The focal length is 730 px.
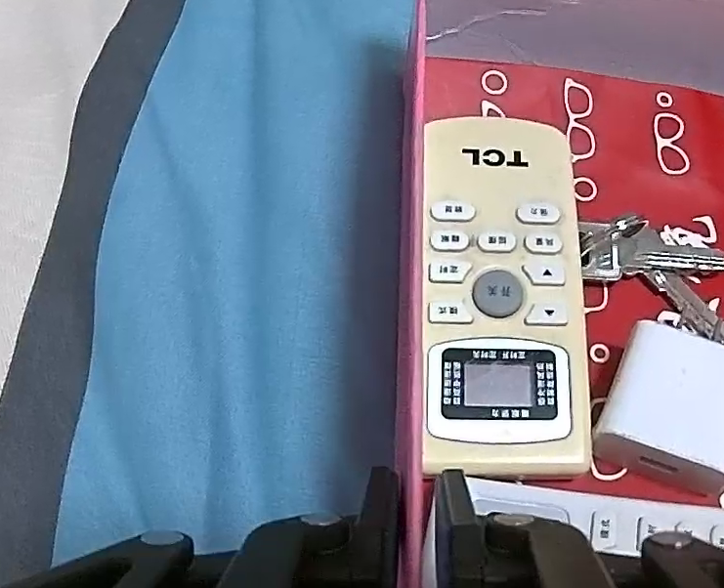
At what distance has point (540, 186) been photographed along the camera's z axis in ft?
0.801

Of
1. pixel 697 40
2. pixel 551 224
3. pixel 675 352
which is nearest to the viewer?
pixel 675 352

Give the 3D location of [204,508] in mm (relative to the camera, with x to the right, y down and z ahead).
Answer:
(-48, 64, 212)

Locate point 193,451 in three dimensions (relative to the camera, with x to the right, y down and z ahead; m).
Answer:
(-0.053, 0.049, 0.221)

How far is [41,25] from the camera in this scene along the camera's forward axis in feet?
1.072

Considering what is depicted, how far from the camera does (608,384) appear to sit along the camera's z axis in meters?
0.226

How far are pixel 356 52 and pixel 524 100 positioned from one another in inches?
3.34

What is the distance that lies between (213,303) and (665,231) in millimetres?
166

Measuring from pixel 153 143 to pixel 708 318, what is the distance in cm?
22.0

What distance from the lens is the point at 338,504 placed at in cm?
21.5

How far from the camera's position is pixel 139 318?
24.3 cm

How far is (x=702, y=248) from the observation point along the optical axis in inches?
9.68

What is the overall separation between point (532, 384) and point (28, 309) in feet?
0.571

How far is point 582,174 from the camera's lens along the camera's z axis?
26.6 centimetres

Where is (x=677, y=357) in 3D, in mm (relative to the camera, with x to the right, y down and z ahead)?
(97, 19, 210)

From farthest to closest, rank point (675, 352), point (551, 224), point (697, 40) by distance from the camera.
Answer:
point (697, 40) > point (551, 224) > point (675, 352)

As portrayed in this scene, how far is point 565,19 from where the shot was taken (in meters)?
0.268

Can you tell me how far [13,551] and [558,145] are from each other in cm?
22.9

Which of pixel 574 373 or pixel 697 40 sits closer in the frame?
pixel 574 373

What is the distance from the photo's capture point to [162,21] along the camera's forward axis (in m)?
0.324

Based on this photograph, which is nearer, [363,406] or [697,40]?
[363,406]

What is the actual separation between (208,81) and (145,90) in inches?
1.10
